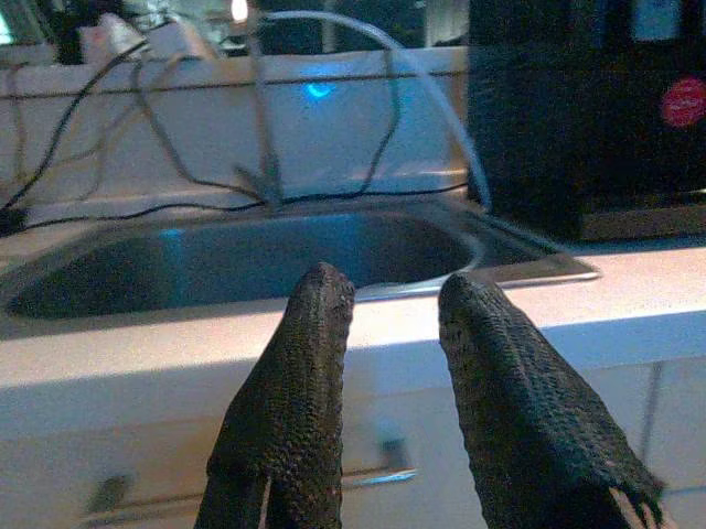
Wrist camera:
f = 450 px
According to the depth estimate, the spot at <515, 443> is 6.2 cm from the camera.
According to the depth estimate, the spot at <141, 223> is 65.0 cm from the camera.
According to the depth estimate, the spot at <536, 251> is 39.6 cm from the camera.
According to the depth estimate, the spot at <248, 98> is 64.6 cm from the camera.
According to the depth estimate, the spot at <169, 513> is 26.4 cm from the camera.
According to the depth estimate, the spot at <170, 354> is 24.9 cm from the camera.
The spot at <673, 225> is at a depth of 40.1 cm.
